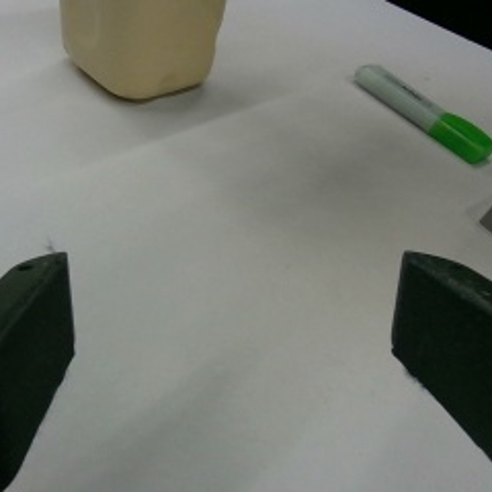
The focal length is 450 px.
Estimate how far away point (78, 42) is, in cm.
27.8
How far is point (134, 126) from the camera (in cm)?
27.2
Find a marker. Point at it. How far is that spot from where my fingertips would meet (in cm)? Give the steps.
Where the fingertips would meet: at (236, 275), depth ≈ 11.4 cm
Marker: at (443, 126), depth ≈ 31.8 cm
Ahead = object depth - fingertip depth = 31.8 - 11.4 = 20.4 cm
Right of the fingertips ≈ 16.6 cm
Down from the fingertips ≈ -9.4 cm
Total distance = √(ahead² + right² + down²) = √(20.4² + 16.6² + (-9.4)²) = 27.9 cm
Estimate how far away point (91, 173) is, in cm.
23.4
